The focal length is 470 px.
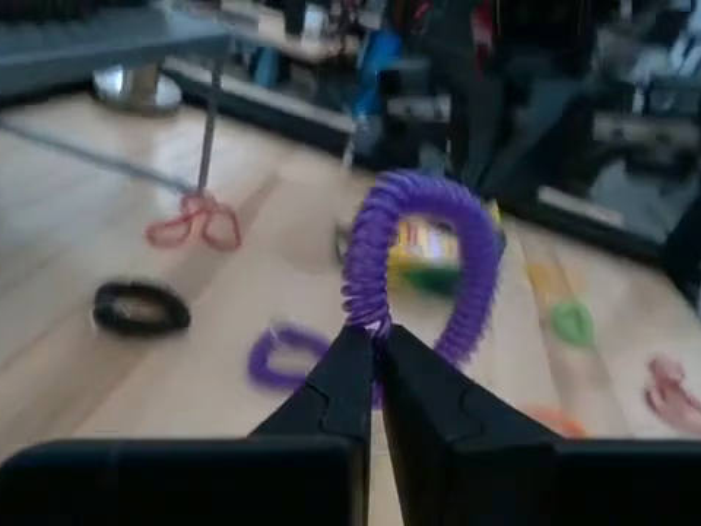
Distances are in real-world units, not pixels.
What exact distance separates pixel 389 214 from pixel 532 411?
0.24 meters

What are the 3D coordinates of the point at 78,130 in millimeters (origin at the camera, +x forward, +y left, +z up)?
(449, 266, 129)

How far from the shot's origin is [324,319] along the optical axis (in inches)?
12.48

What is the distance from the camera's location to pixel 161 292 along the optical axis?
0.906ft

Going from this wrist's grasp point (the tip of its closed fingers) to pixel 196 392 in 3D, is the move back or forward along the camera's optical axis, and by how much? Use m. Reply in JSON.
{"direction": "forward", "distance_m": 0.125}

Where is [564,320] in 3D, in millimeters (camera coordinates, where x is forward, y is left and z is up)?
(415, -185, -50)

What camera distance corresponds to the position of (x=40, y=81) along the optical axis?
0.599ft

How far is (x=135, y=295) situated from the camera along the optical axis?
0.28m

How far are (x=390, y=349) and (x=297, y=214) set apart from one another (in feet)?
1.17

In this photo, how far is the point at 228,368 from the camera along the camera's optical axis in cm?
25.5

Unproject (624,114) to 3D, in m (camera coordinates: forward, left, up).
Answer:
(0.251, -0.142, 0.077)

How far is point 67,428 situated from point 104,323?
0.06 meters

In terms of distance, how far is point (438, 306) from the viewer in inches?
14.72

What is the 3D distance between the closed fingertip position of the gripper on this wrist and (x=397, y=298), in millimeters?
257

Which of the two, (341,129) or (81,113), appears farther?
(341,129)

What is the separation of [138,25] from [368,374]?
0.926ft

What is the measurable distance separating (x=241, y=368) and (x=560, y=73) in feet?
0.77

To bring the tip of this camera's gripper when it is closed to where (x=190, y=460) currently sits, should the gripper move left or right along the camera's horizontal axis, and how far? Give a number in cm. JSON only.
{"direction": "left", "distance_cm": 1.8}

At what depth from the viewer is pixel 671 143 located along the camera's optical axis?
0.810 ft

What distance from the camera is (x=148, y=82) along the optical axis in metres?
0.53

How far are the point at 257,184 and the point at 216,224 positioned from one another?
9.9 cm

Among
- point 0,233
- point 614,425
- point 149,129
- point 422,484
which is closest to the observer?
point 422,484

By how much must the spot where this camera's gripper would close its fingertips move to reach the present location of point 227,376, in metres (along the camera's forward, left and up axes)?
(0.140, 0.072, -0.040)

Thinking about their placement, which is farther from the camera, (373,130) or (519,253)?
(373,130)

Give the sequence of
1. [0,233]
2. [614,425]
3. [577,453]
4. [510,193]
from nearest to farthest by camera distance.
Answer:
[577,453] → [510,193] → [0,233] → [614,425]

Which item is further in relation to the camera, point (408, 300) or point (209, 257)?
point (408, 300)

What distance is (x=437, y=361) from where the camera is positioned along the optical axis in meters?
0.08
